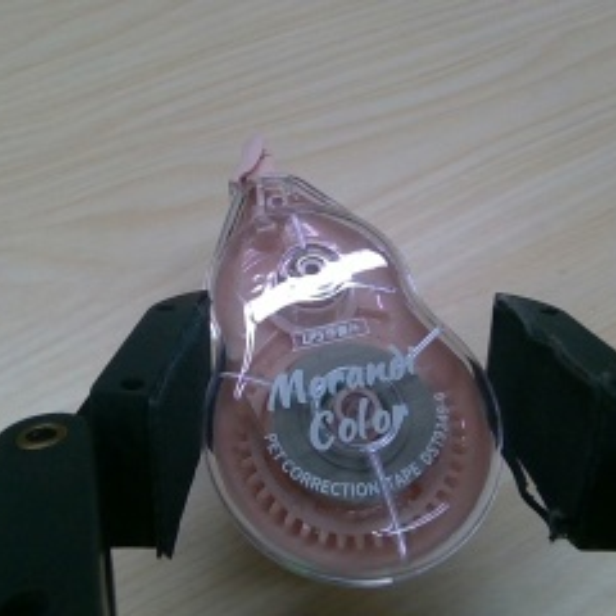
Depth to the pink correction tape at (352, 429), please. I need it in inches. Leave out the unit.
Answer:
3.1
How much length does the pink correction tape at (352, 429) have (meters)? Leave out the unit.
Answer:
0.058
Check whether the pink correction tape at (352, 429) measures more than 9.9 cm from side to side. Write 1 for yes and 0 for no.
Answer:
0
